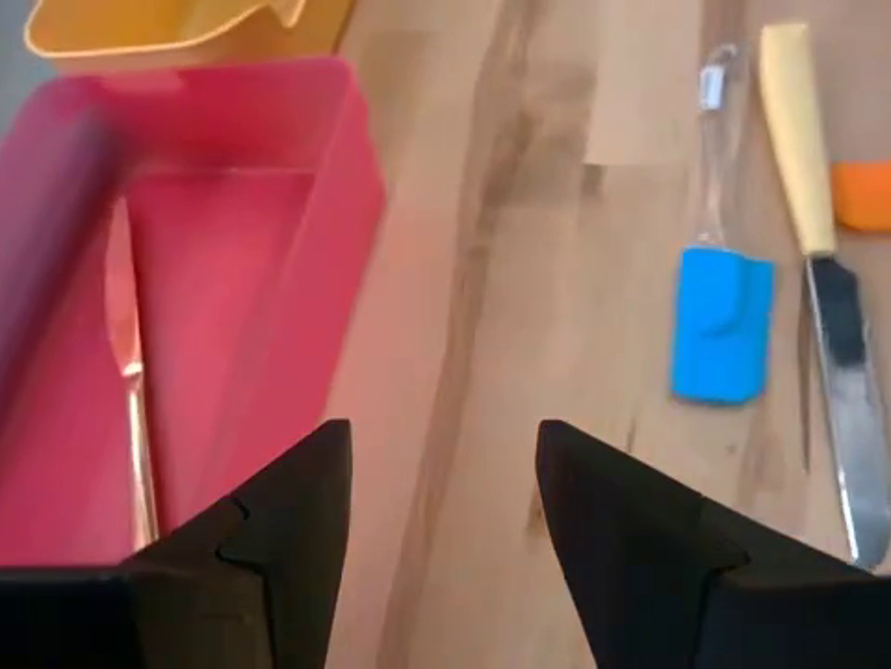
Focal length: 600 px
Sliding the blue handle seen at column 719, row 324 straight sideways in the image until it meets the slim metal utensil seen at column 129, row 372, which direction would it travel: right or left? left
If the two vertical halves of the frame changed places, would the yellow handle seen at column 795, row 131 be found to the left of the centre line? yes
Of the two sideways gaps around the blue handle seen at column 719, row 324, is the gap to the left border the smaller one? no
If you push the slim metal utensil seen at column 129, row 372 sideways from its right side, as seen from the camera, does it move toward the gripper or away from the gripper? away from the gripper
